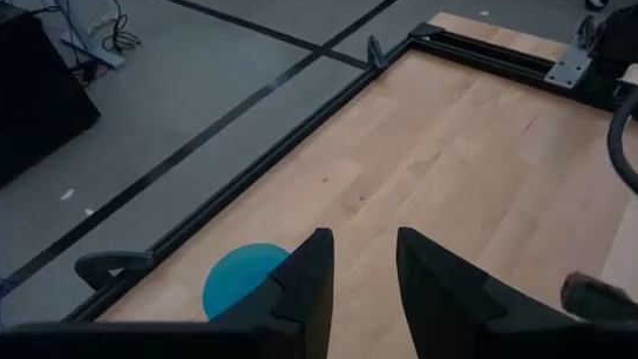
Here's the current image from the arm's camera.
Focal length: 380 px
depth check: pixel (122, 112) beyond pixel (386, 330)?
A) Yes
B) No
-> A
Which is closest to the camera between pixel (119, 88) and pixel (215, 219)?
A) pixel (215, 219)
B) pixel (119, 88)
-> A
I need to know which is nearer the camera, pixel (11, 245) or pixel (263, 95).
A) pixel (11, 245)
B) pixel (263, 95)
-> A
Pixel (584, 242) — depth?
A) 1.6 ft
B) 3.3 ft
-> A
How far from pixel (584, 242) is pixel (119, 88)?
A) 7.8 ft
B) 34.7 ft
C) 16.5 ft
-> A
